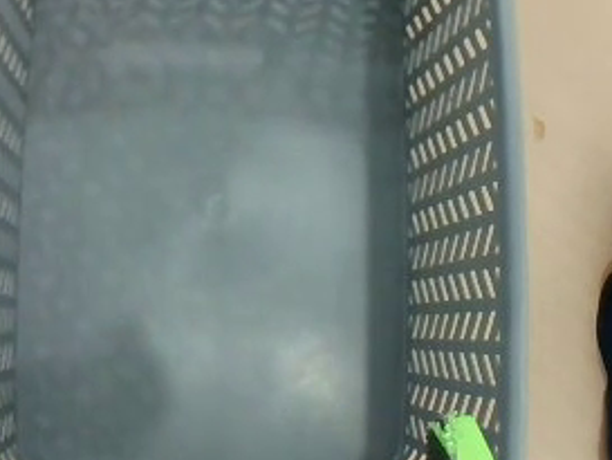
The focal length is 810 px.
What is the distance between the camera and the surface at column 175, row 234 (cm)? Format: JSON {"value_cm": 41.0}
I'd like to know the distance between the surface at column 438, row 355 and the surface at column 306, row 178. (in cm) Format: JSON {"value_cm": 11.6}
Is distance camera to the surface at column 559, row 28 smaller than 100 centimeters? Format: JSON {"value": true}
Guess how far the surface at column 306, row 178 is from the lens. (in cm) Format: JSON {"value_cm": 42.5}
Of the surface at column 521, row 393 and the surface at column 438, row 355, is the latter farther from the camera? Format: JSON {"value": true}
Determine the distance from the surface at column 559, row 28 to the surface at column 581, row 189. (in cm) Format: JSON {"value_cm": 9.9}
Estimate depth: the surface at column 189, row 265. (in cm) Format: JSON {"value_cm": 41.0}
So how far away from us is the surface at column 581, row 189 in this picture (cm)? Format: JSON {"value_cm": 45.8}
